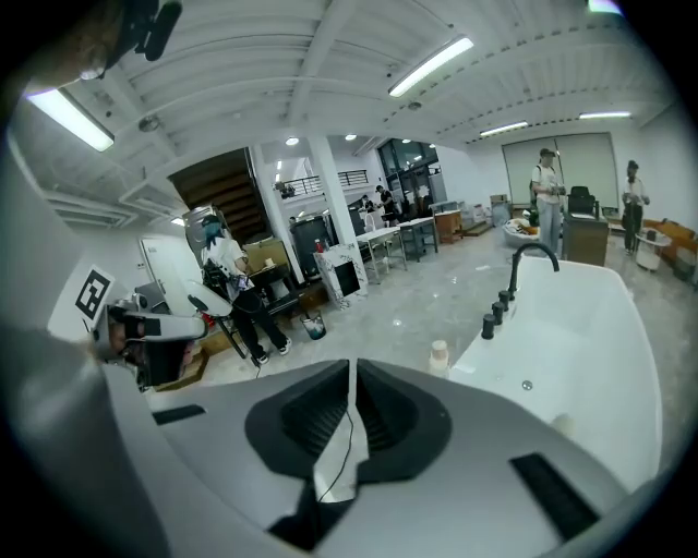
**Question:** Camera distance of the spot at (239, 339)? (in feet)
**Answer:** Somewhere near 6.6 ft.

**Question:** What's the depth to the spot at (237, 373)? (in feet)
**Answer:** Somewhere near 4.8 ft.

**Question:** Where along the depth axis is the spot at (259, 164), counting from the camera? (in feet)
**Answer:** Estimated at 6.3 ft.

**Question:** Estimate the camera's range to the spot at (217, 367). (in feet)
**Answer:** I'd say 5.2 ft.

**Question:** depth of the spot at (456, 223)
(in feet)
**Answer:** I'd say 11.8 ft.

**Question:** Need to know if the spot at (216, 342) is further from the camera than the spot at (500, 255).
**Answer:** no

